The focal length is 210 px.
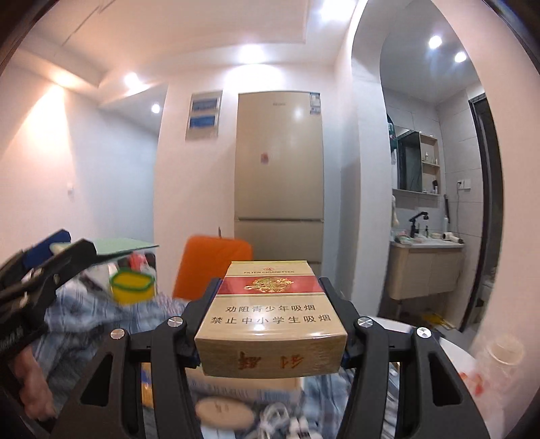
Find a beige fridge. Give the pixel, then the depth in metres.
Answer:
(280, 169), 1.150 metres

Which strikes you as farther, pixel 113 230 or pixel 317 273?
pixel 113 230

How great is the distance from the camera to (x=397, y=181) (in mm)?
1556

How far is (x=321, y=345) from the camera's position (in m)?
0.064

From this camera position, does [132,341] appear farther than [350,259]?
No

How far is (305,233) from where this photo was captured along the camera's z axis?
3.856ft

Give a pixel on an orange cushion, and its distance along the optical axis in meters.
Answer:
(213,263), 0.800 meters

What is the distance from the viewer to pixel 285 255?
1.192 metres

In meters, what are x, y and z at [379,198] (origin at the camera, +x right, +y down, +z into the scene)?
(0.709, -0.188, 1.201)

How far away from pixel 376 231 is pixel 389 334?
51.97 inches

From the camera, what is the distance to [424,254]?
118.1 centimetres

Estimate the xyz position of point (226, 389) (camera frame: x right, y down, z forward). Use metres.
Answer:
(-0.066, 0.246, 0.240)

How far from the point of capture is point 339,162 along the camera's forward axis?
5.310 ft

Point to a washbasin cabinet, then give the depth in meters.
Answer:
(425, 270), 1.200 meters

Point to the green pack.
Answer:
(125, 245)

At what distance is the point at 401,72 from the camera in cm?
120.6

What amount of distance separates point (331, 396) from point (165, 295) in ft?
1.698

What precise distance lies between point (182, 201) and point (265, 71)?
1.465 metres

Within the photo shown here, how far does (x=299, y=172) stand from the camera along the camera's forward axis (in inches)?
45.13

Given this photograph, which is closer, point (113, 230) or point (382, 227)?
point (382, 227)

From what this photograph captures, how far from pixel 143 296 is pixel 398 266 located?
1.470m
